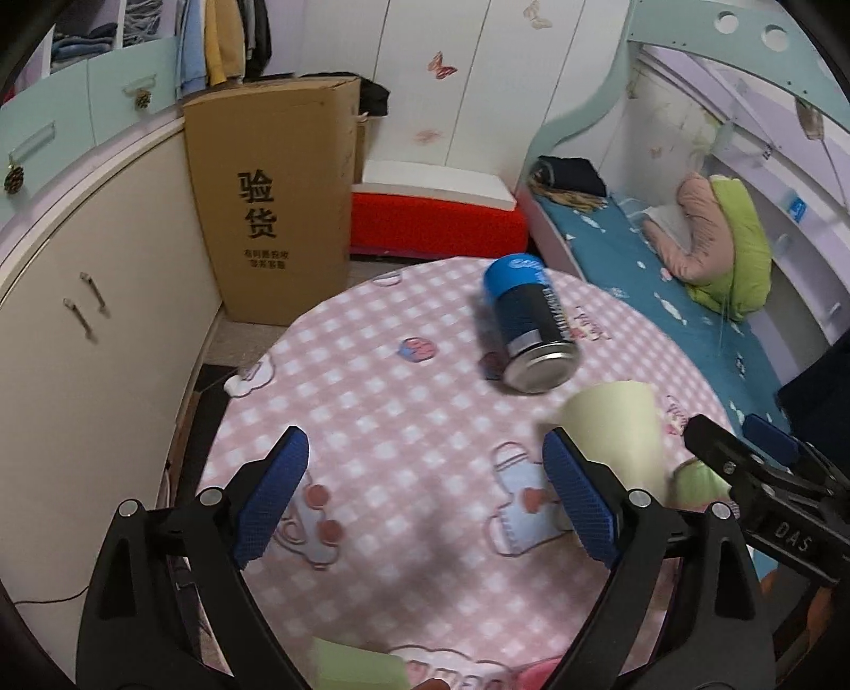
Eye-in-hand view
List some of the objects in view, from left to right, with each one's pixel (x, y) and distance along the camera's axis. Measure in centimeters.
cardboard box: [271, 163]; 66.7 cm
cardboard box: [363, 138]; 98.2 cm
black folded cloth: [374, 97]; 95.5 cm
blue and black can: [542, 353]; 22.2 cm
black folded cloth: [555, 173]; 117.1 cm

